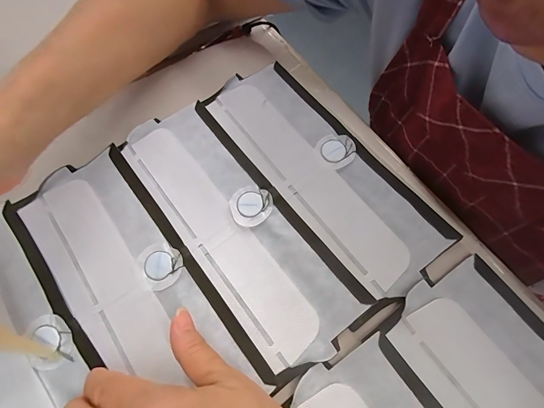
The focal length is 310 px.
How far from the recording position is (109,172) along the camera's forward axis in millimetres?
265

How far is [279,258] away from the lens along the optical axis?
9.37 inches

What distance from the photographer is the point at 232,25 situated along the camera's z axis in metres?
0.359

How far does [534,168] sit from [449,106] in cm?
6.7

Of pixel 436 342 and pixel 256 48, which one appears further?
pixel 256 48

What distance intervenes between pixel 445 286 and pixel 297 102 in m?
0.197

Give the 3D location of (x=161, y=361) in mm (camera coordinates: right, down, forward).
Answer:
(-75, 107, 211)

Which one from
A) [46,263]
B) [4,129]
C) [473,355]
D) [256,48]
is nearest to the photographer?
[4,129]

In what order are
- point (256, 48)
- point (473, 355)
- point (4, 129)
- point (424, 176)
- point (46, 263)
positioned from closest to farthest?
point (4, 129)
point (473, 355)
point (46, 263)
point (424, 176)
point (256, 48)

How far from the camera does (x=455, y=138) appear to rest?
0.233 metres

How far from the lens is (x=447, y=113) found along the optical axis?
0.744 ft

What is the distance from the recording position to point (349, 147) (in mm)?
269

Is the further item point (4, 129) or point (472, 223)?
point (472, 223)

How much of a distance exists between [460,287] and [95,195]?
293 millimetres

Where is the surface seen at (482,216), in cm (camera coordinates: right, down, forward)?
(17.2, 1.0, 25.3)

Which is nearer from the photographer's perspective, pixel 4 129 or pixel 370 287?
pixel 4 129

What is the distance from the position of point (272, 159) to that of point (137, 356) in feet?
0.596

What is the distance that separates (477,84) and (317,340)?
0.702 ft

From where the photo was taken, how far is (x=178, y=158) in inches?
10.74

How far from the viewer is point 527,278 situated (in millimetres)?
245

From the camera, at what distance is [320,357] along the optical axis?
0.206 meters

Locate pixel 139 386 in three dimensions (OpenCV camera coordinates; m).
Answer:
(-0.072, 0.099, 0.167)

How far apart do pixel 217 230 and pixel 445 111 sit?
195 millimetres
